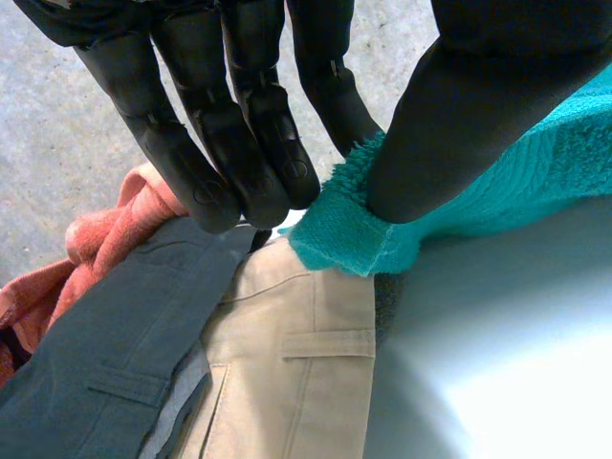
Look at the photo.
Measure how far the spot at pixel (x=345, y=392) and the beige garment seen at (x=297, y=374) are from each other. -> 0.031 m
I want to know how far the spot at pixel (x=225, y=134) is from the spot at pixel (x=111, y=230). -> 0.285 m
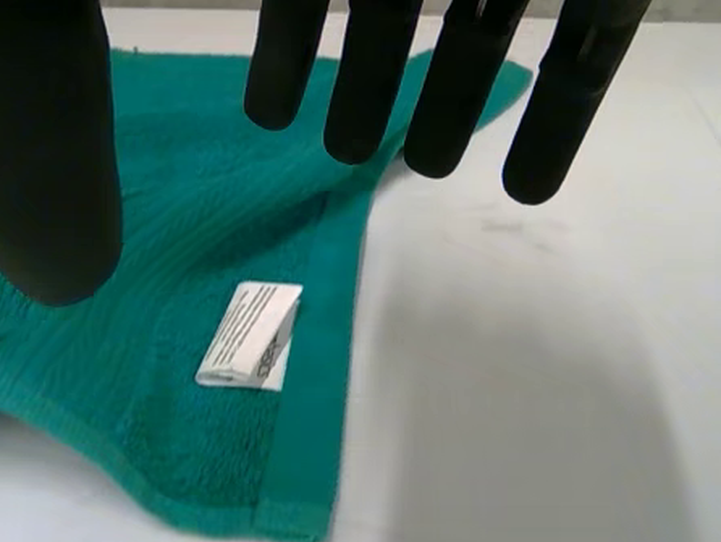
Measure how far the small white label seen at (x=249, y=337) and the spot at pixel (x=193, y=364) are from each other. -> 0.021 m
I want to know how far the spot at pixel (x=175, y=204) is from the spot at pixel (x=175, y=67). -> 0.219 m
